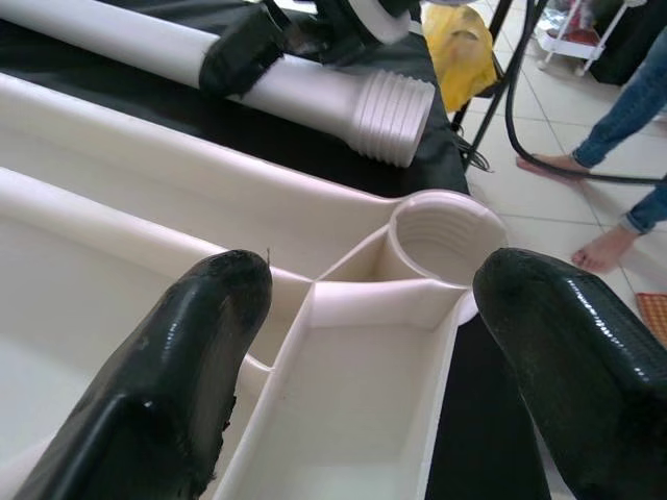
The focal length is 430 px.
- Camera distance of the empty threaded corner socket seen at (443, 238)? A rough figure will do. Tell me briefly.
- It's roughly 184 millimeters from the lens.
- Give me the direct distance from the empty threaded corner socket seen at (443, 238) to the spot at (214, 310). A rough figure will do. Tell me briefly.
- I'd say 133 millimeters.
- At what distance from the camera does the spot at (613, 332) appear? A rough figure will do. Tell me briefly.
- The depth is 62 millimeters.
